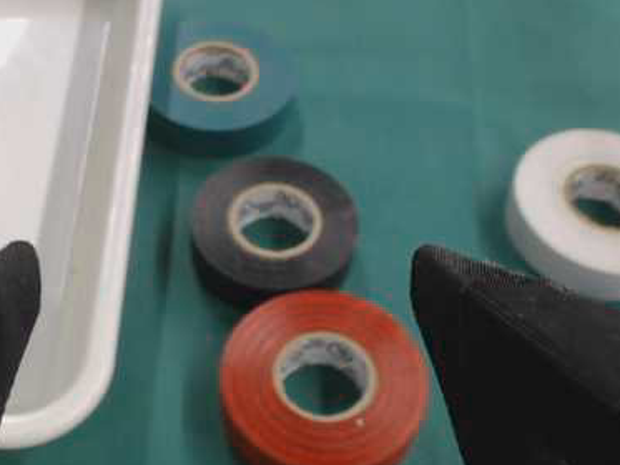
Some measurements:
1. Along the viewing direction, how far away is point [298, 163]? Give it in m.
0.435 m
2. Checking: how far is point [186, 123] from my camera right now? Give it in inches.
17.5 in
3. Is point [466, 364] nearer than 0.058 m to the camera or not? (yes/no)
No
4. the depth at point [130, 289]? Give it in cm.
41.1 cm
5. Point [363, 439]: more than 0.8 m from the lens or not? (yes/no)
No
